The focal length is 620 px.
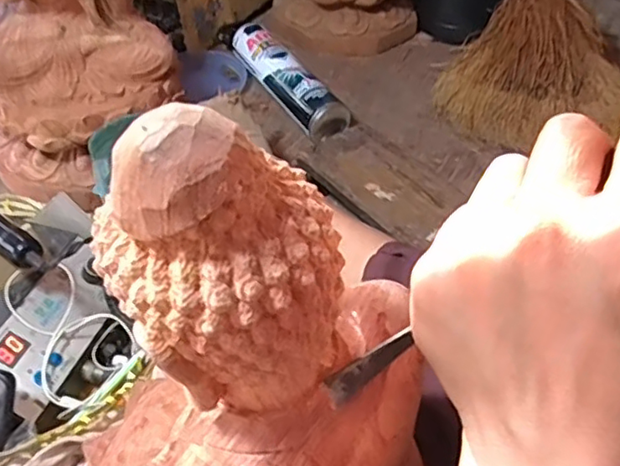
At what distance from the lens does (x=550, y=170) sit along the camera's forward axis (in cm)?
17.9

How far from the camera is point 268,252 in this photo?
158 mm

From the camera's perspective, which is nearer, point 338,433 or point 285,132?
point 338,433

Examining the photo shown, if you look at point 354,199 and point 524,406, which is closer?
point 524,406

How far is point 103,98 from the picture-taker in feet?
2.201

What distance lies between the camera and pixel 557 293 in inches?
6.32

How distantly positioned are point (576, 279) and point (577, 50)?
0.789m

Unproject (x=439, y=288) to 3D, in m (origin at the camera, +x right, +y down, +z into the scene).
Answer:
(0.037, 0.016, 0.177)

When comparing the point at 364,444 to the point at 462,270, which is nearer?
the point at 462,270

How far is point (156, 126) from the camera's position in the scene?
0.150 meters

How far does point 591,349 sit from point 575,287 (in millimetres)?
17

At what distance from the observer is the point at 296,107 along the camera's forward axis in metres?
0.822

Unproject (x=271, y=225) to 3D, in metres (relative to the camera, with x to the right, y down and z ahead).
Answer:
(-0.010, -0.002, 0.161)

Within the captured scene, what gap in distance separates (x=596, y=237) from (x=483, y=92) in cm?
72.2

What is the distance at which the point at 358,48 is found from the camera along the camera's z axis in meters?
0.983

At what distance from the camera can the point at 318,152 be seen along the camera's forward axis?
71.4 cm

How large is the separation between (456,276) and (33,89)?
614mm

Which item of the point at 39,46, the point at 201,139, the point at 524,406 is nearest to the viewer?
the point at 201,139

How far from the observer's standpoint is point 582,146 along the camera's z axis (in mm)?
179

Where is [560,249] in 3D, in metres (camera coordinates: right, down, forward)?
(0.064, 0.004, 0.159)

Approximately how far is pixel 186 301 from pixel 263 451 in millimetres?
67

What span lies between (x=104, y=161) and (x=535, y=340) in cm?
55.2

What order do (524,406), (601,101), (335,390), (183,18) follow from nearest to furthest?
(524,406) → (335,390) → (601,101) → (183,18)
